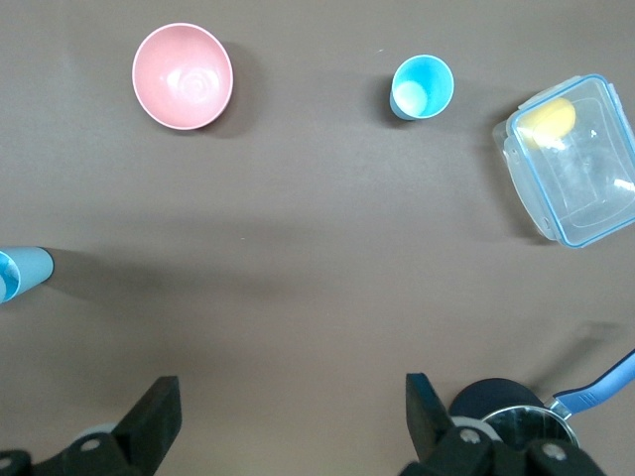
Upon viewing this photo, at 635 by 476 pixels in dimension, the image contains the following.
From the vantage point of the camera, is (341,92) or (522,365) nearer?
(341,92)

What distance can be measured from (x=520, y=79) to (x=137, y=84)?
1.734 feet

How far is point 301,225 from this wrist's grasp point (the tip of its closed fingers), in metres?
0.424

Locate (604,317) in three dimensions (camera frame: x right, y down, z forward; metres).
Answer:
(0.443, 0.122, 0.591)

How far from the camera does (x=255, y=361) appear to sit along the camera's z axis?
616 mm

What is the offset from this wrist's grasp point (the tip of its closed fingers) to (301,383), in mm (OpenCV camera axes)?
(-20, 173, 457)

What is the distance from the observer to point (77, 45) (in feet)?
1.786

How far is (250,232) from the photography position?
1.912ft

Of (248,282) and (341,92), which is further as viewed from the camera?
(248,282)

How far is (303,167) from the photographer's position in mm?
566

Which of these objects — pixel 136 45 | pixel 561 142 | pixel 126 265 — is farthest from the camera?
pixel 126 265

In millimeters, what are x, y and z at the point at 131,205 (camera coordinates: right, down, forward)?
(-286, -51, 580)

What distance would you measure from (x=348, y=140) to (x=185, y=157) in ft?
0.796

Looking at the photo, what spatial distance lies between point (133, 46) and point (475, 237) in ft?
1.876

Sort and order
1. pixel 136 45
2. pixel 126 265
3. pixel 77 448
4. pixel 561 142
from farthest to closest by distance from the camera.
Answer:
pixel 126 265
pixel 136 45
pixel 561 142
pixel 77 448

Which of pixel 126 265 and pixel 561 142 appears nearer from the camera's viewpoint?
pixel 561 142

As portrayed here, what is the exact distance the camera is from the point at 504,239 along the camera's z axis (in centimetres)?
57.6

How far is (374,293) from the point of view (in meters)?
0.594

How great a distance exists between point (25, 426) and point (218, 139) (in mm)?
583

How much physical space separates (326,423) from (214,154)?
466 mm

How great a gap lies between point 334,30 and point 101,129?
1.209ft

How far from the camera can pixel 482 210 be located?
1.871 ft

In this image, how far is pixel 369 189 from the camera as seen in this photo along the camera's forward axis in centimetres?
56.9

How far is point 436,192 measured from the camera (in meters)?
0.568

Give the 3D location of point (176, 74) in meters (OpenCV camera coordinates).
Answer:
(-0.201, -0.230, 0.533)

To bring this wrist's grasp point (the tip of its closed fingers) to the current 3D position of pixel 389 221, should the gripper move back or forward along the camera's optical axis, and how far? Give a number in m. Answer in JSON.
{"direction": "forward", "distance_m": 0.412}

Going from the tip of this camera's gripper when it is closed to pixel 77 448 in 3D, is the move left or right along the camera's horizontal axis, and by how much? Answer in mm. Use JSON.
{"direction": "left", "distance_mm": 54}
